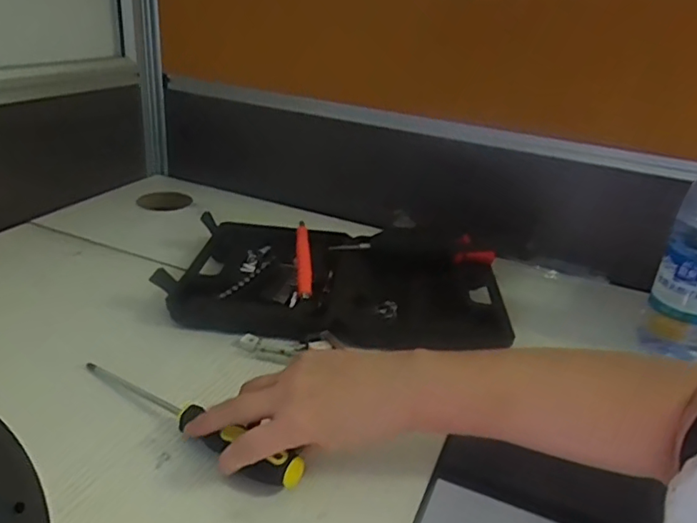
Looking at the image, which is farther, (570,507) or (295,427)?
(570,507)

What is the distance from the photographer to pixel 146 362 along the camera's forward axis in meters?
0.499

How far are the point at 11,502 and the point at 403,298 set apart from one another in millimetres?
436

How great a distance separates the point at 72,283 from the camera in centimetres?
61.9

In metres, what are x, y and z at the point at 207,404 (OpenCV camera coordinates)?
(-0.115, 0.117, 0.462)

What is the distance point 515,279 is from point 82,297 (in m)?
0.491

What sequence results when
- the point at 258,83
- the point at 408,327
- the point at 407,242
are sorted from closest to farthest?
the point at 408,327, the point at 407,242, the point at 258,83

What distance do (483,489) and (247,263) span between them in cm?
35.9

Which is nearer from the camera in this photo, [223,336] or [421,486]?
[421,486]

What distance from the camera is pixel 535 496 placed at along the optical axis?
560mm

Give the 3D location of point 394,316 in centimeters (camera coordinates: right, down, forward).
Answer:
(4.9, 5.8, 59.7)

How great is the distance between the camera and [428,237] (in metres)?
0.684

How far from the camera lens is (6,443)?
237 mm

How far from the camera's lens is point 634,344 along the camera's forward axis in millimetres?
608

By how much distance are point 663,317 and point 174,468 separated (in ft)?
1.530

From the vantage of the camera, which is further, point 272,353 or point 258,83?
point 258,83

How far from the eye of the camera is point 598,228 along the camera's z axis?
0.680 m

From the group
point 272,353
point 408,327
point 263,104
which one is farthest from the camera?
point 263,104

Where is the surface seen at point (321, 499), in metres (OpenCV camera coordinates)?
(-0.018, 0.159, 0.378)

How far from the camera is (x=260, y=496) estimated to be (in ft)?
1.260

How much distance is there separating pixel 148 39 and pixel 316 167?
1.068 feet

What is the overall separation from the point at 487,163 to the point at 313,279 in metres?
0.281

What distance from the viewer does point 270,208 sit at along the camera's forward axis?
33.06 inches
